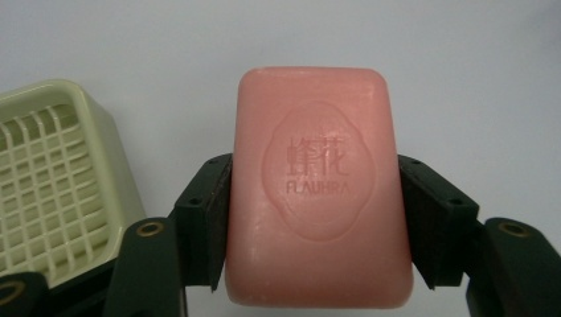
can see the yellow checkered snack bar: No.
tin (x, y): Tin not visible.
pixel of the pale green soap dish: (50, 184)
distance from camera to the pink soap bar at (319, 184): 3.2in.
